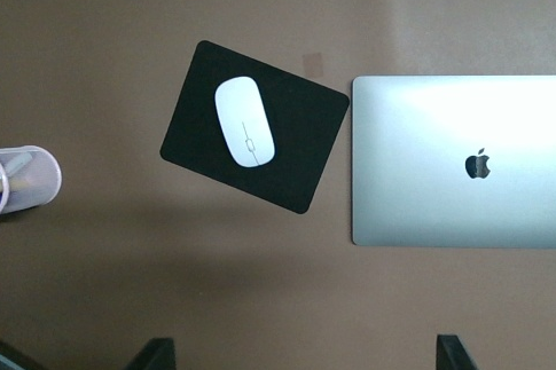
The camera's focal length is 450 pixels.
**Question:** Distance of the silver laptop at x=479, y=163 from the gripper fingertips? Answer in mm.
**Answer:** 429

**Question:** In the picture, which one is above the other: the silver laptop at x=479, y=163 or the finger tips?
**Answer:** the silver laptop at x=479, y=163

